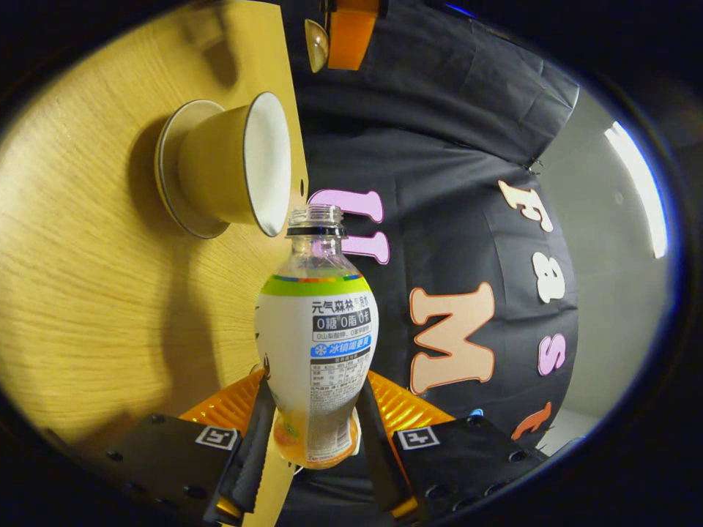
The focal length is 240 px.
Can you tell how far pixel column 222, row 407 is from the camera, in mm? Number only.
78
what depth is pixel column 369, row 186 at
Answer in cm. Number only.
91.4
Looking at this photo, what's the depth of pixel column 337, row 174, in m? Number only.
0.902
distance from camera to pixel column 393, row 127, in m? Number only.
0.853
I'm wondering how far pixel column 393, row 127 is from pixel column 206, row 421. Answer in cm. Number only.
111.7
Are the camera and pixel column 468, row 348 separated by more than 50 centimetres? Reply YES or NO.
YES
